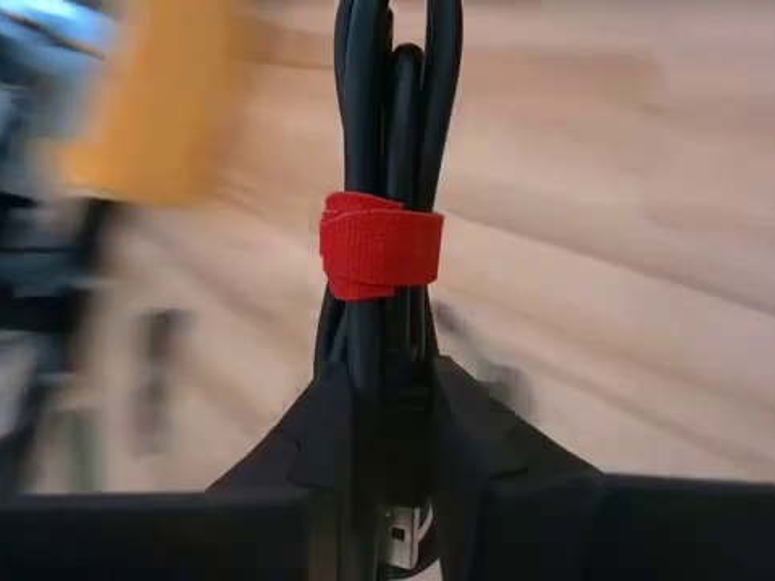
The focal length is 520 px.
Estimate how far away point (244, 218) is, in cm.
40.8
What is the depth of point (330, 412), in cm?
7.8
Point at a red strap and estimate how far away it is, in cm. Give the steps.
Location: (380, 244)
Edge pixels: (321, 243), (438, 257)
Span in the image = sqrt((438 - 321)^2 + (257 - 243)^2) = 118 px
Actual span: about 2.1 cm
Distance = focal length * actual span / span in the image = 520 * 2.1 / 118 = 9.3 cm
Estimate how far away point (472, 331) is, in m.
0.271
